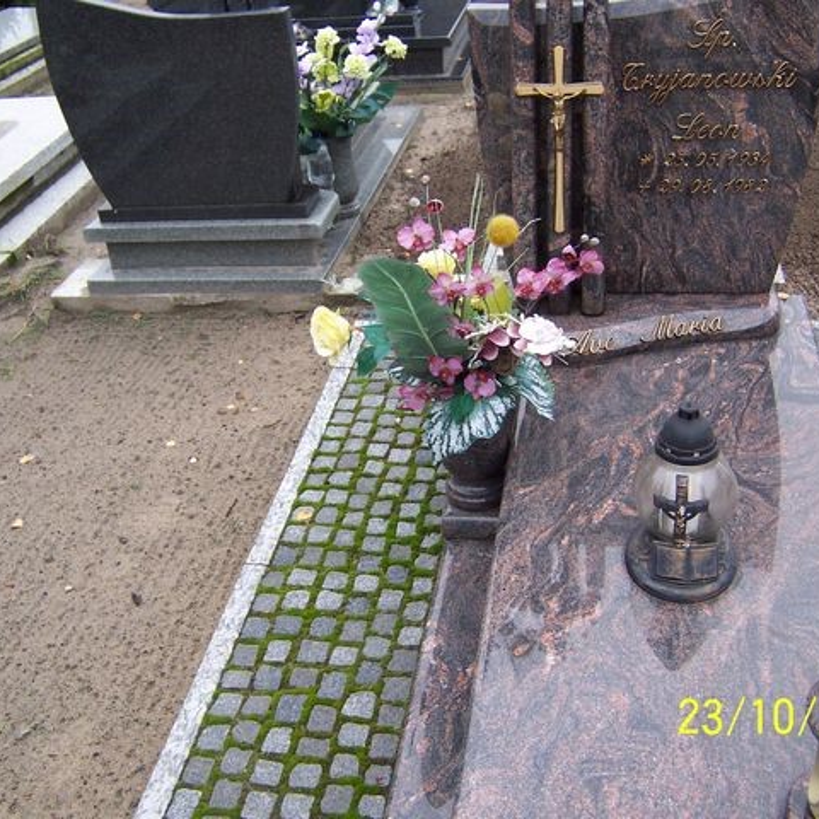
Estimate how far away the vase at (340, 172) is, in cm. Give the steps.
Endpoints: (337, 136), (349, 210)
Physical span ~ 27.6 cm
Span in the image = sqrt((349 - 337)**2 + (210 - 136)**2) = 75 px
Focal length ~ 1040 px
Distance = focal length * physical span / span in the image = 1040 * 27.6 / 75 = 382.7 cm
